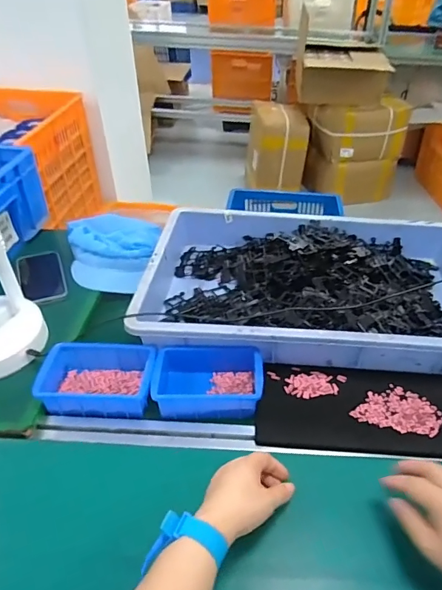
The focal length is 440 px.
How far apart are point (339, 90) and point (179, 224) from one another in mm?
1766

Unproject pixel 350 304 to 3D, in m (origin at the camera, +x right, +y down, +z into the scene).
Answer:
(0.206, 0.016, 0.682)

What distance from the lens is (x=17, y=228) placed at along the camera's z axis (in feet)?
2.94

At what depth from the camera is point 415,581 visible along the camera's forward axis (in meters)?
0.41

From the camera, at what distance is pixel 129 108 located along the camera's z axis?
2009mm

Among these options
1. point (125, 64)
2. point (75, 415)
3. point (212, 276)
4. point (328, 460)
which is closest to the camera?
point (328, 460)

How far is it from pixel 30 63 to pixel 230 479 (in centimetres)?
171.4

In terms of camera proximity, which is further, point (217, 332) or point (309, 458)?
point (217, 332)

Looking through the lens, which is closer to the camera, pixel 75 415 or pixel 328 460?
pixel 328 460

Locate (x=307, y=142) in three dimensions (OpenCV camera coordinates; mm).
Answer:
(499, -857, 2532)

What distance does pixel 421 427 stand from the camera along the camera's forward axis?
55.2 cm

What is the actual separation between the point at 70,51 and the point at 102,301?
1.32 meters

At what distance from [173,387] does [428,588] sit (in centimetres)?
40.4

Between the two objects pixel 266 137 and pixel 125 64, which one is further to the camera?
pixel 266 137

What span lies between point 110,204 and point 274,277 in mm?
1174

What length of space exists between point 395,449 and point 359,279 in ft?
0.97

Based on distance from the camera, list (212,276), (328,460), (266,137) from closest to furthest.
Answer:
(328,460), (212,276), (266,137)

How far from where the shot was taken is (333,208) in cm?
188.6

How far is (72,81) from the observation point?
1.79 m

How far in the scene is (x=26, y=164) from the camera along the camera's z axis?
0.89 m

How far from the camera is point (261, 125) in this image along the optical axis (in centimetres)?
246.2

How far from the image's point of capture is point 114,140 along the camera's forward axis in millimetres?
2044

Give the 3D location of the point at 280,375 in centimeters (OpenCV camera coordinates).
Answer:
(8.9, 12.2, 64.0)
